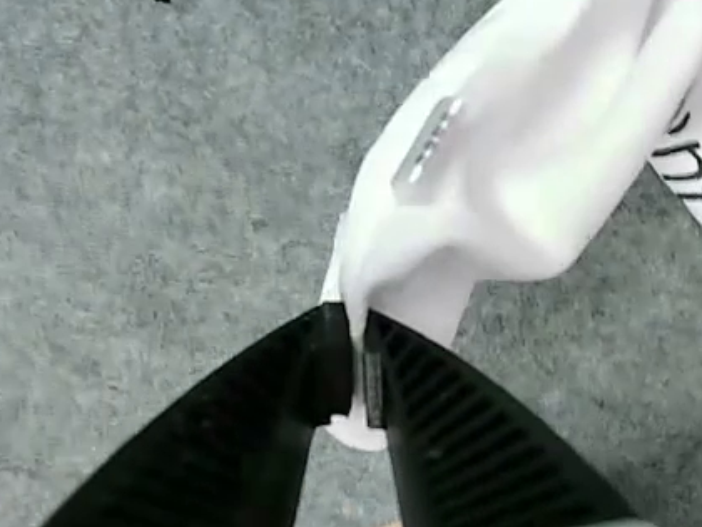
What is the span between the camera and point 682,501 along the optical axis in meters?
0.249

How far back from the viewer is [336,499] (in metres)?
0.263

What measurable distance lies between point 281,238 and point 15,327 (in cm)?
9.2

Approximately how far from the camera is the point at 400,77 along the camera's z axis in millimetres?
206

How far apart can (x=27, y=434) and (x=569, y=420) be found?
0.587ft

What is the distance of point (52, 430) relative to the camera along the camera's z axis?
10.44 inches

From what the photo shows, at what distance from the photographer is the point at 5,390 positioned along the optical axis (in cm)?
26.0

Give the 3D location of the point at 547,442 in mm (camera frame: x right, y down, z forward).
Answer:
(25, 22, 96)

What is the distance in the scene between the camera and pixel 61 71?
8.45 inches

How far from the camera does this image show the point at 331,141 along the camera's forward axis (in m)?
0.216

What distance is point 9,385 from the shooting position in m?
0.260

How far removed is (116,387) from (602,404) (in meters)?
0.156

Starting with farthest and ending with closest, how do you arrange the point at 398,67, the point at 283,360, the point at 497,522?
the point at 398,67 → the point at 283,360 → the point at 497,522

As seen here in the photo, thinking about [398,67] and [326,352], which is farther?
[398,67]

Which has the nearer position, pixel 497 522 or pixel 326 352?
pixel 497 522

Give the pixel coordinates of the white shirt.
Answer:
[620,96]

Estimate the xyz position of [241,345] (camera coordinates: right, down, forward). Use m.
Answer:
(-0.035, 0.026, 0.245)

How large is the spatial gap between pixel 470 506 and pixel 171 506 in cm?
3.4
